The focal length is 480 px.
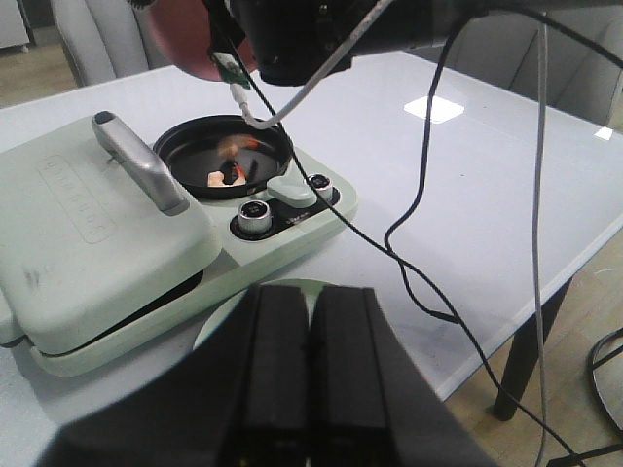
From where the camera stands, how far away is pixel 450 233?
59.2cm

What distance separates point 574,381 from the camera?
1362mm

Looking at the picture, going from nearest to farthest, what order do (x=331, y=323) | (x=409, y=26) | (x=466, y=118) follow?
1. (x=331, y=323)
2. (x=409, y=26)
3. (x=466, y=118)

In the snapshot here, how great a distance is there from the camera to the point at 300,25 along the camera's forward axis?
28.5 centimetres

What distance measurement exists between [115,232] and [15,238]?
8.4cm

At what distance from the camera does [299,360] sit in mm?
82

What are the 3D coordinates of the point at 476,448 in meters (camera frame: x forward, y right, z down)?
(0.062, 0.021, 0.030)

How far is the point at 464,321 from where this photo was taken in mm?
487

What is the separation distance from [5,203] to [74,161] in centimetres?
7.1

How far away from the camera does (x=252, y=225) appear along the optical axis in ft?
1.576

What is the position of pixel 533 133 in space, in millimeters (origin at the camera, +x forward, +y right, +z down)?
(797, 366, -131)

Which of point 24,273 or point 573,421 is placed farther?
point 573,421

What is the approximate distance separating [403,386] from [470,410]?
4.487ft

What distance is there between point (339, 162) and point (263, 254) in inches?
10.99

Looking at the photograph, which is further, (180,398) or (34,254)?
(34,254)

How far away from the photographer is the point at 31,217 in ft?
1.393

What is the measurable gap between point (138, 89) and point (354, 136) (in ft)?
1.350

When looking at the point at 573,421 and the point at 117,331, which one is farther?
the point at 573,421

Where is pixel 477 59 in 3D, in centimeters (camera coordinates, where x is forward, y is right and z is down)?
(111.3, 38.1, -35.4)

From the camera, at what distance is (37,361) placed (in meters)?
0.376

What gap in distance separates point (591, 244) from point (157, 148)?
1.756 feet

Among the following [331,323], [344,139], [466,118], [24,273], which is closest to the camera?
[331,323]

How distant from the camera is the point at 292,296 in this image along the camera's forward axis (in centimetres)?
10.5
